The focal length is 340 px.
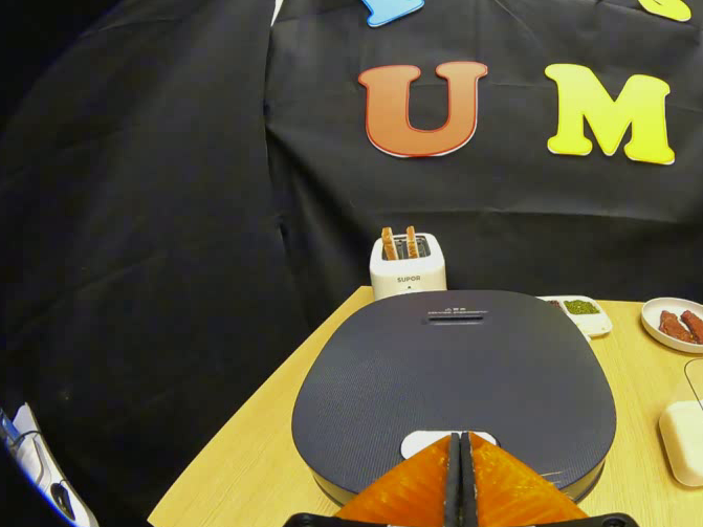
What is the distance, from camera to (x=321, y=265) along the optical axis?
93.6cm

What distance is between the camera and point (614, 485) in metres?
0.184

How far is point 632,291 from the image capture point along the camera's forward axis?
64.6 cm

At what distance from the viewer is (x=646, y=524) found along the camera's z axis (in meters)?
0.118

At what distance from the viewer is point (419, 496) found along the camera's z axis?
8.2 cm

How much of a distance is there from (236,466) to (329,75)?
0.933 m

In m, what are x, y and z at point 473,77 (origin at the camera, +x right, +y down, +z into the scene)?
(0.241, -0.527, 0.664)

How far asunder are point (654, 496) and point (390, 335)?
0.331m

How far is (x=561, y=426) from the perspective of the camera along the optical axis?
4.79 inches

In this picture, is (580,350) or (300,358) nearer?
(580,350)

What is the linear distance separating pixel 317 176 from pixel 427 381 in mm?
755

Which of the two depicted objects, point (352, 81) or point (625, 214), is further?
point (352, 81)

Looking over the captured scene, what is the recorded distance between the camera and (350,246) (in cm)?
90.5

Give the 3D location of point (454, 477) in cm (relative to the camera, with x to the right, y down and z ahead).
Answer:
(2.9, 8.4, 9.0)

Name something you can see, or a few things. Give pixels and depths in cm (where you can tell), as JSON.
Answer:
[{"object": "rice cooker", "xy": [455, 380], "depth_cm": 17.6}, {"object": "pale button", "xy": [417, 445]}]

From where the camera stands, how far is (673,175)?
1.681 feet

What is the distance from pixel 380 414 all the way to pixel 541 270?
0.741 m

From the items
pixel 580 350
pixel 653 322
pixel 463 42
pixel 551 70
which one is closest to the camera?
pixel 580 350
